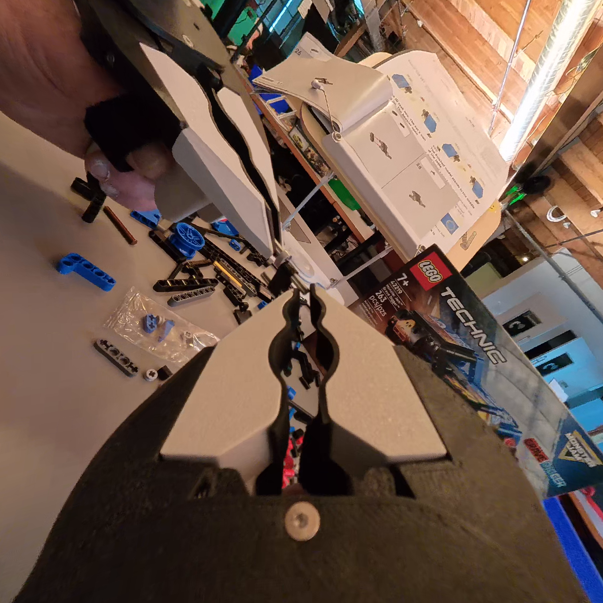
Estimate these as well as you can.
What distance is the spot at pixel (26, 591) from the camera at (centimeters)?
Close to 4.3 cm.
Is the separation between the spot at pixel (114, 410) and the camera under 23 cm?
yes
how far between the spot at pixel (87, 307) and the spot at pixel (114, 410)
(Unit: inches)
Just about 2.8 in.
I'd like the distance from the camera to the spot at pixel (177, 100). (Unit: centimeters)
Looks like 13.6 cm.
